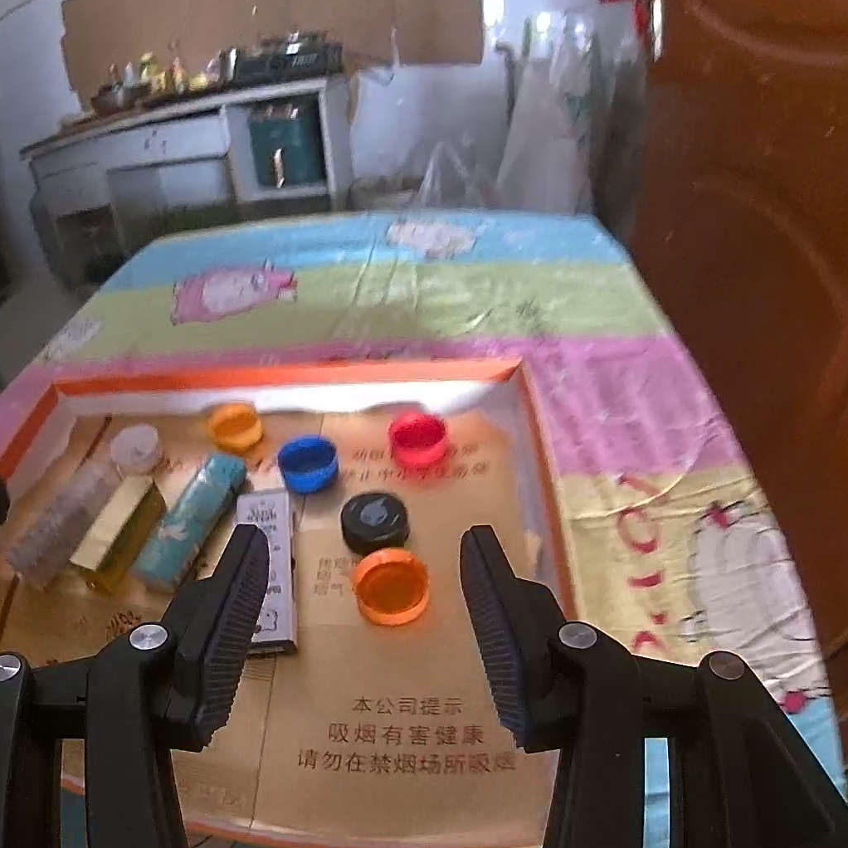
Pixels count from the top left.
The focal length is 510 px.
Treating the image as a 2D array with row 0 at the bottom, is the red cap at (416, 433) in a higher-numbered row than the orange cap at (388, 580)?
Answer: yes
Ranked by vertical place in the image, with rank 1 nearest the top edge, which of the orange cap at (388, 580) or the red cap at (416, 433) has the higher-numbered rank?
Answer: the orange cap
